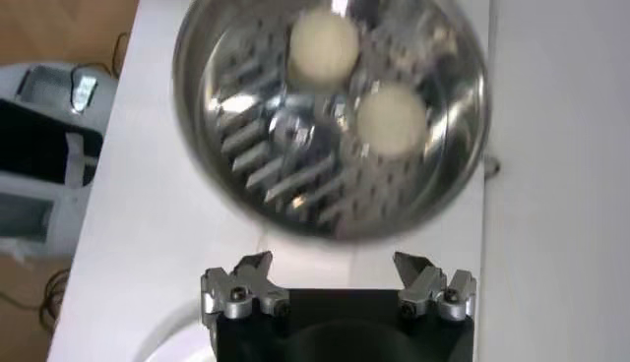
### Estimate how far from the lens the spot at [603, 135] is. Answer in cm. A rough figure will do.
Depth: 56 cm.

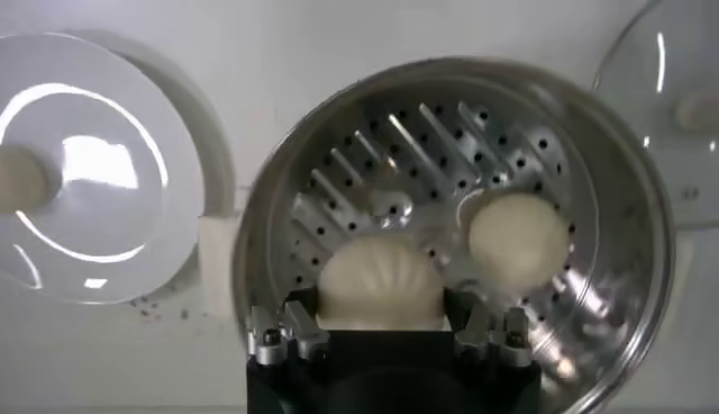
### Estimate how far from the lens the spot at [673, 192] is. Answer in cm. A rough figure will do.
Depth: 44 cm.

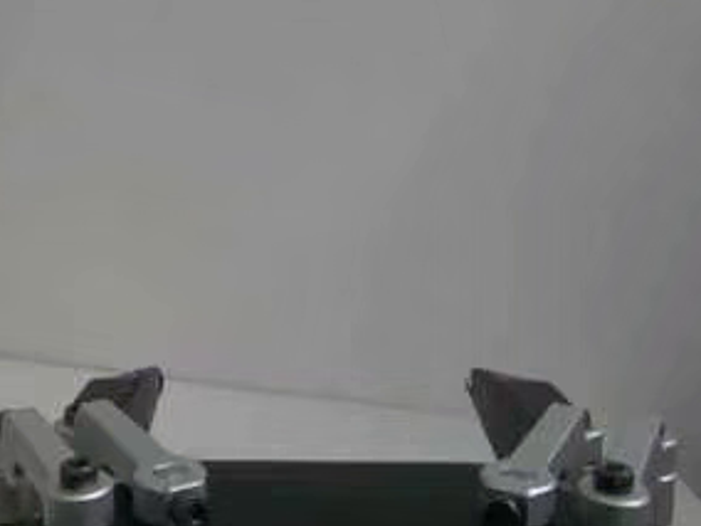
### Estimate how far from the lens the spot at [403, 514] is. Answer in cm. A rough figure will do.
Depth: 16 cm.

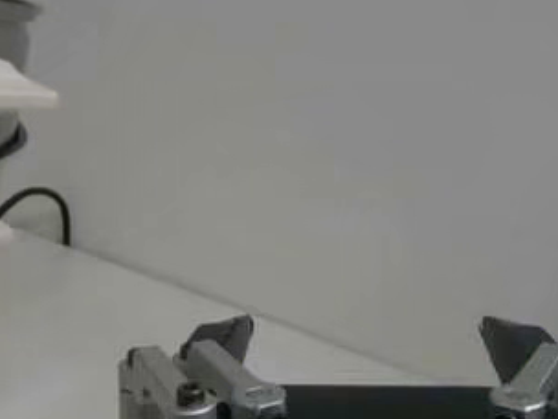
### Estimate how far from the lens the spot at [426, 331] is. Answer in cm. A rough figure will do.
Depth: 50 cm.

